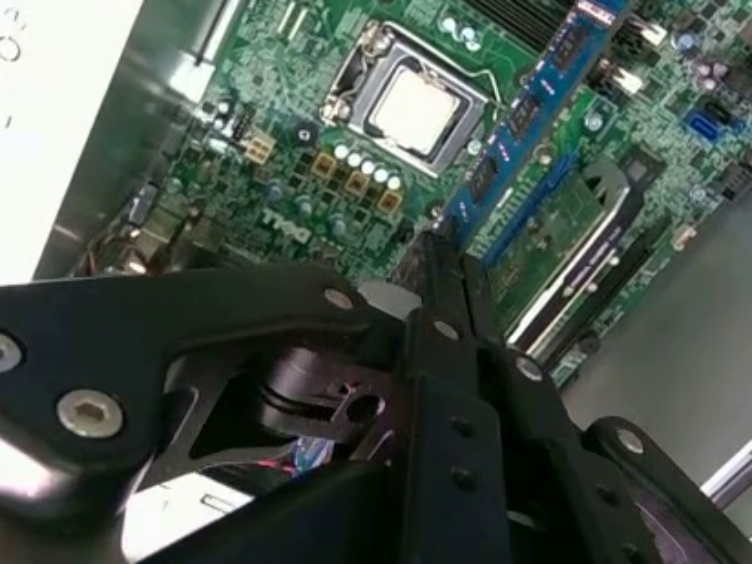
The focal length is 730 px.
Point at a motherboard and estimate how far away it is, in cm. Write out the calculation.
Location: (435, 61)
Edge pixels: (218, 51), (743, 193)
Span in the image = sqrt((743 - 218)**2 + (193 - 51)**2) = 544 px
Real span ~ 25.7 cm
Depth = focal length * real span / span in the image = 730 * 25.7 / 544 = 34.5 cm
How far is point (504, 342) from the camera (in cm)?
14.0
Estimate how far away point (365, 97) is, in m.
0.33
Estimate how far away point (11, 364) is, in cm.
7.4
